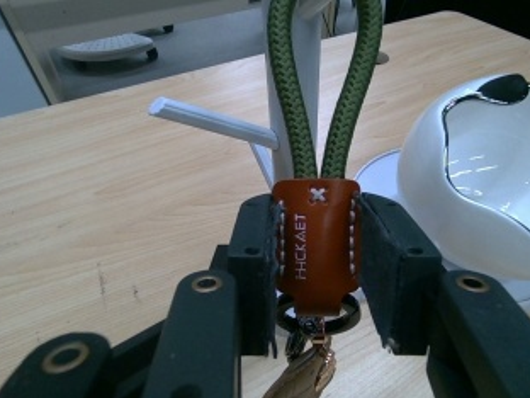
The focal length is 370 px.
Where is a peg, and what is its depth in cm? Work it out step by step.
Pixel: (213, 123)
Edge pixels: (151, 104), (277, 140)
Size in pixels = sqrt((277 - 151)^2 + (140 - 104)^2) = 131 px
Real size: about 4.6 cm
Distance = focal length * real size / size in pixels = 370 * 4.6 / 131 = 13.0 cm
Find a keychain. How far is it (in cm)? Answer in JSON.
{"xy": [315, 244], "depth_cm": 9.6}
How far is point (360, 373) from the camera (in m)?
0.220
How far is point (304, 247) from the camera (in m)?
0.096
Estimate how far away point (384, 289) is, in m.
0.082
